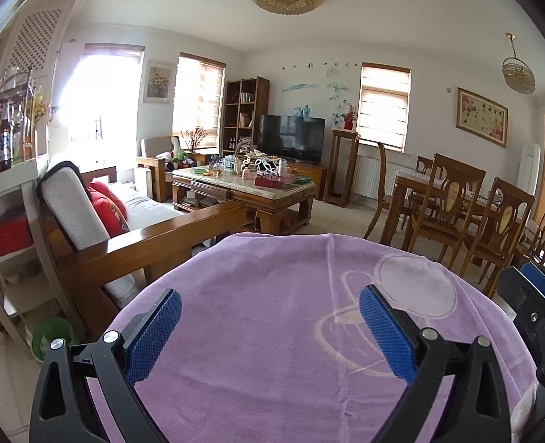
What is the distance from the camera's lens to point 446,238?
129.2 cm

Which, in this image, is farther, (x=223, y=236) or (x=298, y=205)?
(x=298, y=205)

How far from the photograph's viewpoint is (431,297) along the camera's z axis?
0.873ft

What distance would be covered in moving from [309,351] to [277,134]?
3.722m

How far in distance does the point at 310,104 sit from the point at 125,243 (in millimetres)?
3601

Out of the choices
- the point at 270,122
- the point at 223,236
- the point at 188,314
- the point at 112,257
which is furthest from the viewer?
the point at 270,122

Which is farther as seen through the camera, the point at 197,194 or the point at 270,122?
the point at 270,122

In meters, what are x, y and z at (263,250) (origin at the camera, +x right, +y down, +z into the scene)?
(-0.015, 0.047, 0.358)

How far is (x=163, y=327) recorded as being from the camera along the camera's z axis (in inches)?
3.37

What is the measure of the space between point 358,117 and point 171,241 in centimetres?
334.6

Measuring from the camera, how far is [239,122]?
12.573ft

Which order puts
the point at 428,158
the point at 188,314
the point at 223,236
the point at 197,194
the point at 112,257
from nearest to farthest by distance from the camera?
the point at 188,314
the point at 112,257
the point at 223,236
the point at 197,194
the point at 428,158

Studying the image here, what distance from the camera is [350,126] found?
2.809 meters

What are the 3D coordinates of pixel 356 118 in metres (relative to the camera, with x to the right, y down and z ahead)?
(1.303, -1.604, 3.037)

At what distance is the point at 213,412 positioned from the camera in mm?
123

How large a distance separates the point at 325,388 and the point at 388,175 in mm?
3344

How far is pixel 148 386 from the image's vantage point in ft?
0.421

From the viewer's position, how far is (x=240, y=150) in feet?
12.470

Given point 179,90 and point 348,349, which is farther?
point 179,90

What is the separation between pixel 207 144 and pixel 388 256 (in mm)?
4036

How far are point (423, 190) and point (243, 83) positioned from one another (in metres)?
3.587

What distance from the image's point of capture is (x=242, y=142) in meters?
3.888

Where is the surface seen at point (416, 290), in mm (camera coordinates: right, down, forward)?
(224, 105, 283)
